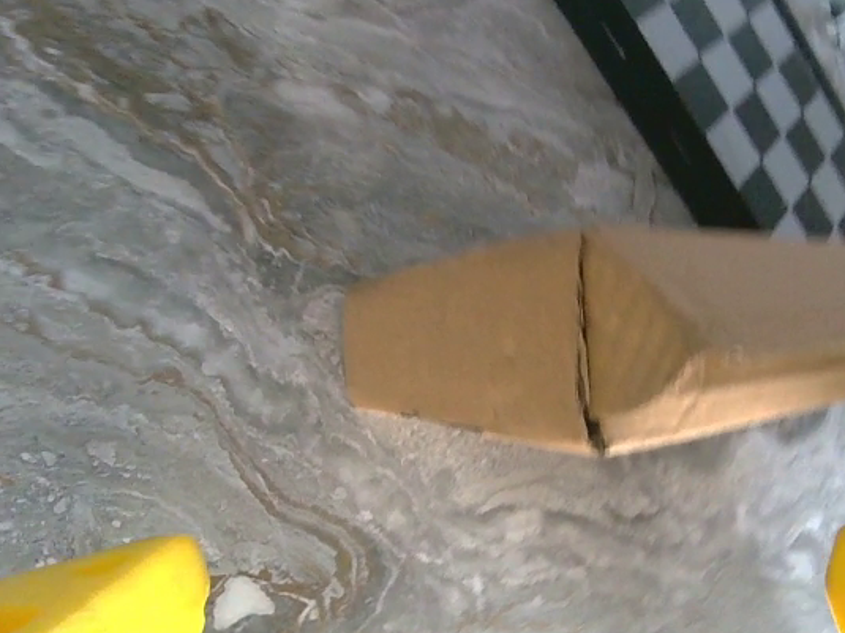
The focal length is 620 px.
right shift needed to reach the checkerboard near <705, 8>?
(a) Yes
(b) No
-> (a)
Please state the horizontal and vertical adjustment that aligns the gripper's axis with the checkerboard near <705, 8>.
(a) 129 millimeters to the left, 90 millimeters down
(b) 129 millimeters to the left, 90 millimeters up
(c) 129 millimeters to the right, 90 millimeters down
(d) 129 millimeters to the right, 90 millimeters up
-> (d)
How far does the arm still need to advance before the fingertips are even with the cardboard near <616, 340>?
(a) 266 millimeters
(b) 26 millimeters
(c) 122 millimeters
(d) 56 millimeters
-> (d)
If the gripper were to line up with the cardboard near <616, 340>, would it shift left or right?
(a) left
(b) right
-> (b)
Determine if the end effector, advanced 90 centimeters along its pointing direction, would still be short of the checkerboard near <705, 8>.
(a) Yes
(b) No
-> (b)
